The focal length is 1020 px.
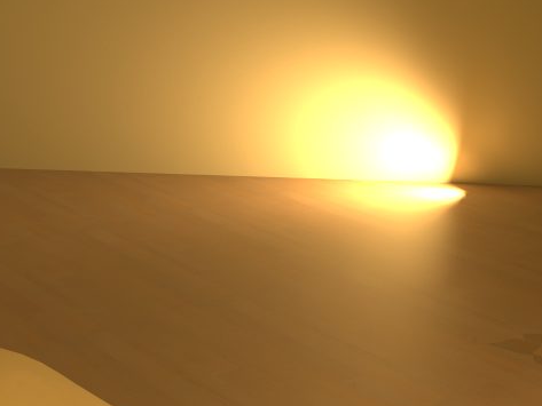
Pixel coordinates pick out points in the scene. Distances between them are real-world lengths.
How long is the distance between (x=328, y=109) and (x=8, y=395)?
112 inches

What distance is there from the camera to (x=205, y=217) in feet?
11.4

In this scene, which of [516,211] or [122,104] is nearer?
[516,211]

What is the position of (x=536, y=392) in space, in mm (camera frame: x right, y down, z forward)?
(574, 410, 2188)

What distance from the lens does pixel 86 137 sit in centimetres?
410

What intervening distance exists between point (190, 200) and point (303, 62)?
0.70m

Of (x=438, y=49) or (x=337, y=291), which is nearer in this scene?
(x=337, y=291)

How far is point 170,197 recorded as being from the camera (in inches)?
148

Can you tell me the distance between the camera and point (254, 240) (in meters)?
3.24

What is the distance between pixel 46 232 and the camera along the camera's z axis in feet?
10.9

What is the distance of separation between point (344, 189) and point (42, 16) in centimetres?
136

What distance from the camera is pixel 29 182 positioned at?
156 inches

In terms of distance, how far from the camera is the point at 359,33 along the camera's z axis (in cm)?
383

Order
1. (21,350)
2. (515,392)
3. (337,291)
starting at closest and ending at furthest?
(515,392) → (21,350) → (337,291)

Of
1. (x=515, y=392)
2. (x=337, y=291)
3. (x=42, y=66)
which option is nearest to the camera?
(x=515, y=392)

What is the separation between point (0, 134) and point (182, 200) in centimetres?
93

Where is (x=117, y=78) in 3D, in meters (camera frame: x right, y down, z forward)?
(-0.60, -0.49, 4.02)

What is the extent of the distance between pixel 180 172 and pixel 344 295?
1.48 meters

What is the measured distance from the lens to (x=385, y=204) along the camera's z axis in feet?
12.0

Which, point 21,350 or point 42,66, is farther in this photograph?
point 42,66

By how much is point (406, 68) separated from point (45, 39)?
55.8 inches

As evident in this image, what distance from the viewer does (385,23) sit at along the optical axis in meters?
3.81

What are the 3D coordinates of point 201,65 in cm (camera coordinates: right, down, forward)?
(-27, -54, 395)
